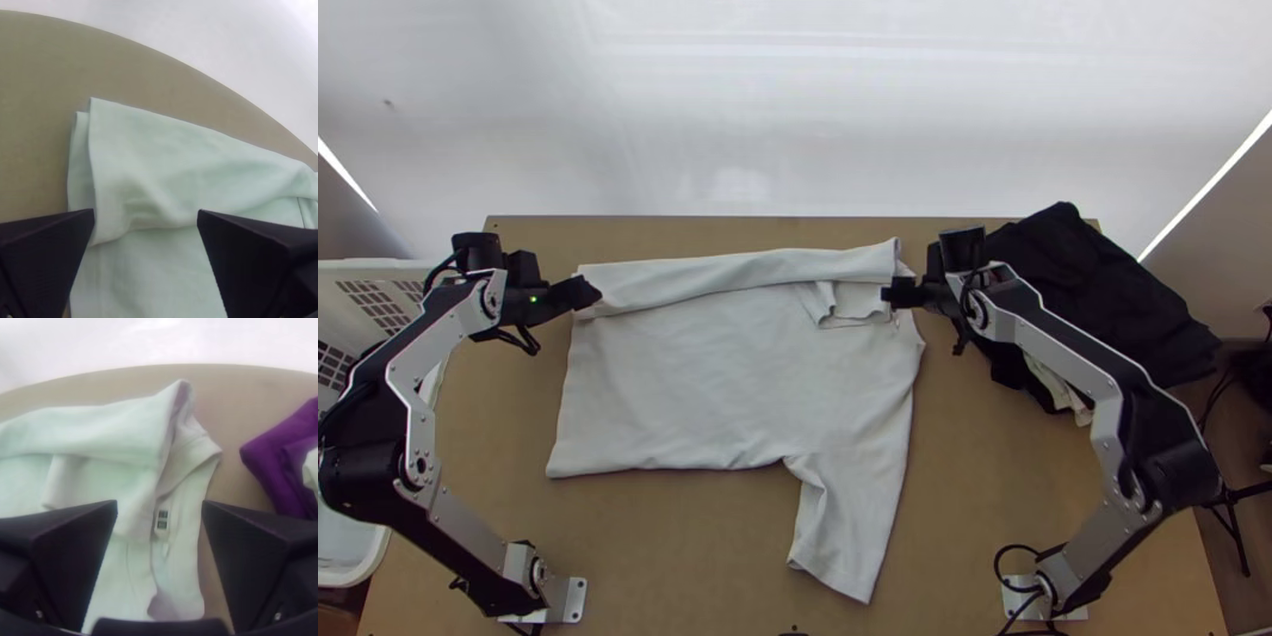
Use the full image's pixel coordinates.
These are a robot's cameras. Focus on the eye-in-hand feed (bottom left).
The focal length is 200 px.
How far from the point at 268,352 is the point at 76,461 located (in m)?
0.395

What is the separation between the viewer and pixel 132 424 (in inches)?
6.90

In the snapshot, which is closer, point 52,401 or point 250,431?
point 250,431

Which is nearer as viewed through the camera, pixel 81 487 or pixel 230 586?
pixel 230 586

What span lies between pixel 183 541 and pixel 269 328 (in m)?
0.381

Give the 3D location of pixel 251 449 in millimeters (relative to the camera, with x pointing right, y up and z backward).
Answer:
(79, 22, -159)

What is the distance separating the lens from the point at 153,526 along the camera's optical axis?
0.188m

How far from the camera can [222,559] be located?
0.274 feet

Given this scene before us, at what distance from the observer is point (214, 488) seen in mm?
191

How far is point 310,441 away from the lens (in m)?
0.138

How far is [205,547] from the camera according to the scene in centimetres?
17.2

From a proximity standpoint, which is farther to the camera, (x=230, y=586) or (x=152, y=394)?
(x=152, y=394)

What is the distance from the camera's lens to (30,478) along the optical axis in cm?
23.8

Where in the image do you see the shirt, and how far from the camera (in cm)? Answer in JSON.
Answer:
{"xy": [101, 433], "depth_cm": 18.6}

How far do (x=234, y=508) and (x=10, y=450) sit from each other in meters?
0.317

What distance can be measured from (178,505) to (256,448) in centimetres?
8.9

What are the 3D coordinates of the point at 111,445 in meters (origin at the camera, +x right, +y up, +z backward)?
(-0.043, 0.028, -0.179)

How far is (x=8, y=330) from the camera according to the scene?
0.988ft
